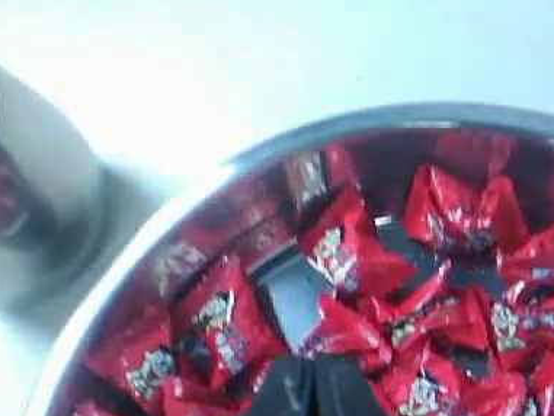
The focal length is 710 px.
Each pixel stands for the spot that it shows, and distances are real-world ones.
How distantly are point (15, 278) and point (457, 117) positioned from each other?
6.09 inches

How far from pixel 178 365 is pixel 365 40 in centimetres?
14.5

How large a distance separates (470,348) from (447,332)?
0.01m

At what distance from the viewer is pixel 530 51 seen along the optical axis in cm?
26.5

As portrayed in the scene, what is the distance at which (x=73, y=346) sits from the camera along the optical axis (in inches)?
8.88

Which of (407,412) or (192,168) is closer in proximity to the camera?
(407,412)

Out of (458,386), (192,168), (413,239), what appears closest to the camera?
(458,386)

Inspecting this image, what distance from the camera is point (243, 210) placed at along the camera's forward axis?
238 mm

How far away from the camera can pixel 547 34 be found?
0.870ft

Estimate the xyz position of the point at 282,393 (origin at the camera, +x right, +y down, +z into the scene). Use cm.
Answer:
(0.1, 2.6, 9.9)

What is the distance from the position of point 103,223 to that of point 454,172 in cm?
13.4

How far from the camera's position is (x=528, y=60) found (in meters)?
0.26

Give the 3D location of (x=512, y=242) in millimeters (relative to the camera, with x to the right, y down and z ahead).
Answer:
(74, 11, 222)

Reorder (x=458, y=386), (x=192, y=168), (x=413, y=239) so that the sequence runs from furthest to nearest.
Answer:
(x=192, y=168)
(x=413, y=239)
(x=458, y=386)

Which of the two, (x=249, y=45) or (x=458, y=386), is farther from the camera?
(x=249, y=45)

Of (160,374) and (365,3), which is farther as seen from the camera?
(365,3)

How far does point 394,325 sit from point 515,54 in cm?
11.5

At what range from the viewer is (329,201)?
9.64 inches

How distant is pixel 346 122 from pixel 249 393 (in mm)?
96

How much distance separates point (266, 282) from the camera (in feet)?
0.84

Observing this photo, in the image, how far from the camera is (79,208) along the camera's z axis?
9.99 inches

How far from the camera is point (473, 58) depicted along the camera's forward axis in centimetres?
27.0

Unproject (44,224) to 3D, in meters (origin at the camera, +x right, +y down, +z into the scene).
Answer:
(-0.075, 0.005, 0.239)
